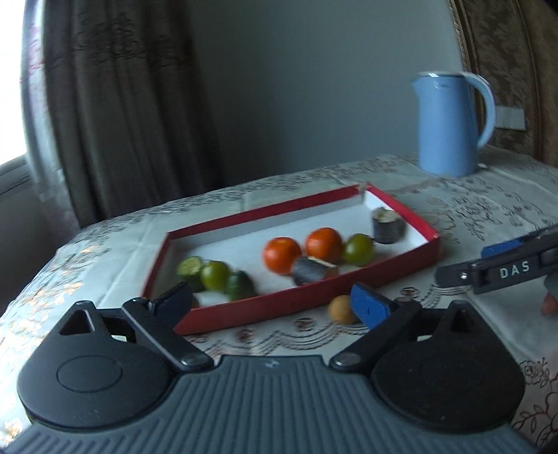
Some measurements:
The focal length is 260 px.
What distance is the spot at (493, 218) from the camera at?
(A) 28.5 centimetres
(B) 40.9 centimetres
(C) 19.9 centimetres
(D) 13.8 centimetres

A

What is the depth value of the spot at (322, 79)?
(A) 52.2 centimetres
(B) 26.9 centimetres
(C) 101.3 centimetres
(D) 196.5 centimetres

C

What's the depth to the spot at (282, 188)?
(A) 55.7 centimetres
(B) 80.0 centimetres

A

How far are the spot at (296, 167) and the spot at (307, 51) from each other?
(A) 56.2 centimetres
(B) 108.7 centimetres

A

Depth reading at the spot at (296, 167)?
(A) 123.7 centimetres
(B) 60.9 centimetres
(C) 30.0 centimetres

A

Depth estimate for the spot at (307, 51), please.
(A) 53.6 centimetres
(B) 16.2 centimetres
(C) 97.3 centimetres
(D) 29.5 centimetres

C

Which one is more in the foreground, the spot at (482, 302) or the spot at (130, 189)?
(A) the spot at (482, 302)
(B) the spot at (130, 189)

A

